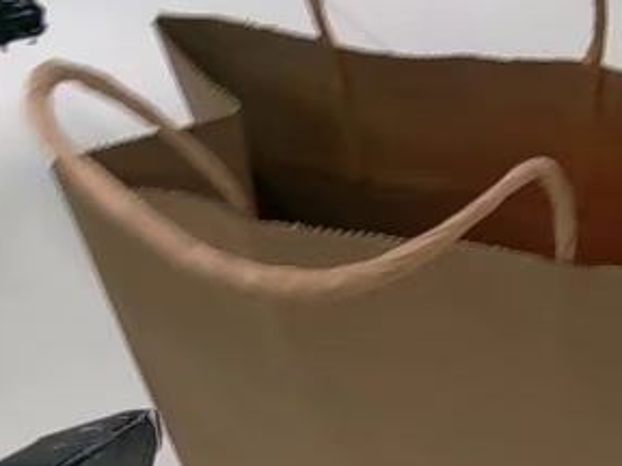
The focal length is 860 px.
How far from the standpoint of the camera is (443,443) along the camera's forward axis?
235 millimetres

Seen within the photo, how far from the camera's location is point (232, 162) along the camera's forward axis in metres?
0.254

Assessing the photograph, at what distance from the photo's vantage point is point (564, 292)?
0.603ft

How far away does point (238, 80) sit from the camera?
0.859ft

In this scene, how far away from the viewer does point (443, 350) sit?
0.684ft

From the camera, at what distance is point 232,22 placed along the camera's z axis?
0.832ft

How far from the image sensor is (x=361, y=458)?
25.8cm

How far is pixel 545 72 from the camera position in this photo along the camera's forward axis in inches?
8.33

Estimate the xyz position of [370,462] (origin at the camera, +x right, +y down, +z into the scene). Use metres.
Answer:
(0.018, 0.072, 0.259)

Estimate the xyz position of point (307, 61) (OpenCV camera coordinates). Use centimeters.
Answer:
(0.0, -4.7, 24.6)

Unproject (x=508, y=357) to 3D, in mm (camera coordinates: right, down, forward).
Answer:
(47, 30, 200)

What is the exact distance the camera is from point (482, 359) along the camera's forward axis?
0.205 m
